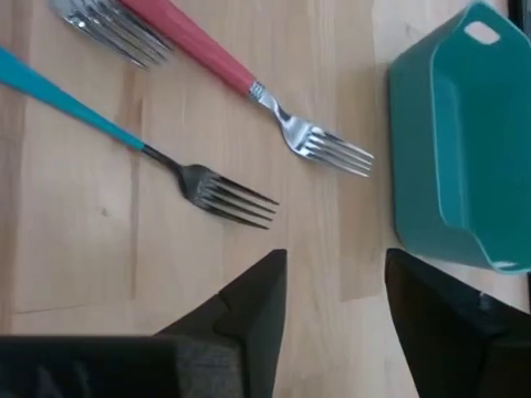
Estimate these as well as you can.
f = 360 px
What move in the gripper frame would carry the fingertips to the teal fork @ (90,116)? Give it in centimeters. 10.8 centimeters to the left, 3.4 centimeters up and 7.0 centimeters forward
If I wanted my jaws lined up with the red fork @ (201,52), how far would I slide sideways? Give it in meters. 0.066 meters to the left
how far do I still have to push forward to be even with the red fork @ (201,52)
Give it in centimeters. ~11.9 centimeters
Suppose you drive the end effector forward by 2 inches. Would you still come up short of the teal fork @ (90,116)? Yes
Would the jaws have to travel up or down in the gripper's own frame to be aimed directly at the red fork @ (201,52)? Up
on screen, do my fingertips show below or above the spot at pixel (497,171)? Below
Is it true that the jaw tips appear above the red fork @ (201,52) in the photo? No
